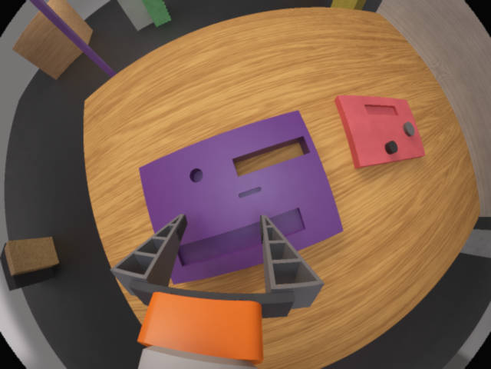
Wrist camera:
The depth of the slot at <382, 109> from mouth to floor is 6 mm.
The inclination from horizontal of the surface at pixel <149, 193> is 0°.
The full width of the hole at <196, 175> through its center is 14 mm.
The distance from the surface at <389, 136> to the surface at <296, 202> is 157 mm.
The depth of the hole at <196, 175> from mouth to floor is 13 mm.
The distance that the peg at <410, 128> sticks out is 7 mm.
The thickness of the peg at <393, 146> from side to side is 15 mm.
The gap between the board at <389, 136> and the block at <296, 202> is 48 mm.
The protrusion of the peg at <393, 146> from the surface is 10 mm.
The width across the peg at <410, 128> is 21 mm.
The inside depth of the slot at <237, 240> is 8 mm.
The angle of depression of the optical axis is 83°.
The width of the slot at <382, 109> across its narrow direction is 15 mm.
